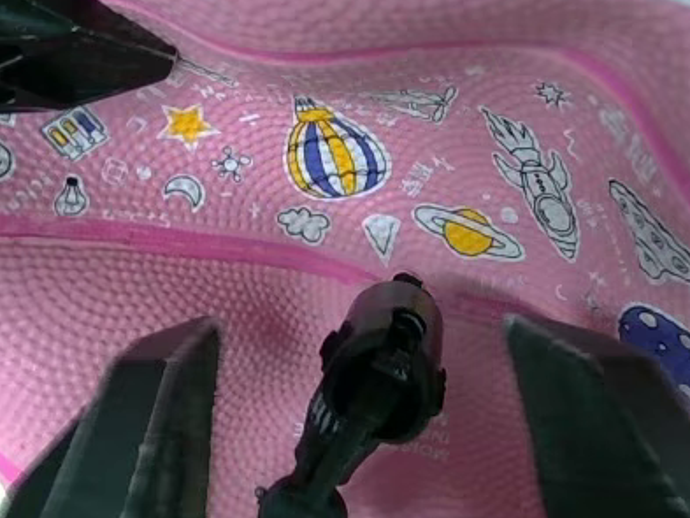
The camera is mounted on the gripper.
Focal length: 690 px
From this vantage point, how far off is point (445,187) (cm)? Depth: 12.2 centimetres.
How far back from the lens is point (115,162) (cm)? Close to 12.4 centimetres.
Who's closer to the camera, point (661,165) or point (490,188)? Point (661,165), it seems.
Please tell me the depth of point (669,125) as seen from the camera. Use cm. About 7.7 centimetres.
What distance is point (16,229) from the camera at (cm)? Its depth is about 11.8 centimetres.
